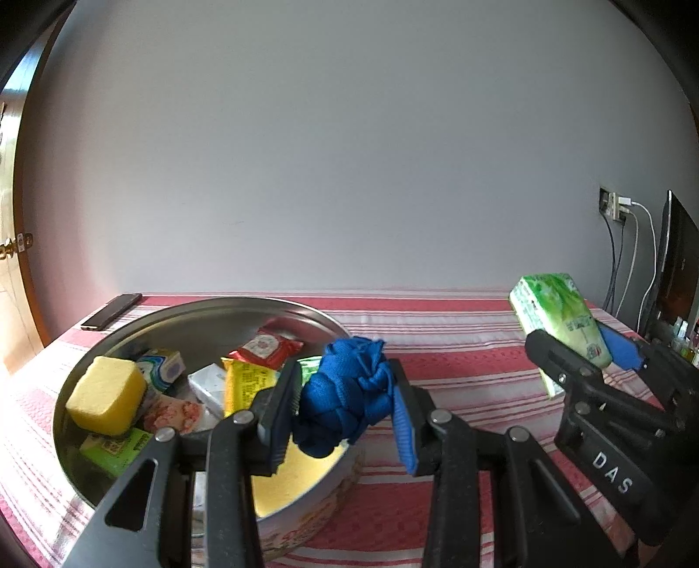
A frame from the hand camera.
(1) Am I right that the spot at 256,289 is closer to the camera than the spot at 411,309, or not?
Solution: no
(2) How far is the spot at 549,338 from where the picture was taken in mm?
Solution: 104 mm
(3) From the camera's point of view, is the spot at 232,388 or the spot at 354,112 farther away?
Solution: the spot at 354,112
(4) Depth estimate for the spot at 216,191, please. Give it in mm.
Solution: 407 mm
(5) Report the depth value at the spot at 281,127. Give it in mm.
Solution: 370 mm
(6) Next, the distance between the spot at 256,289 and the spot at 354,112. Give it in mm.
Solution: 359 mm
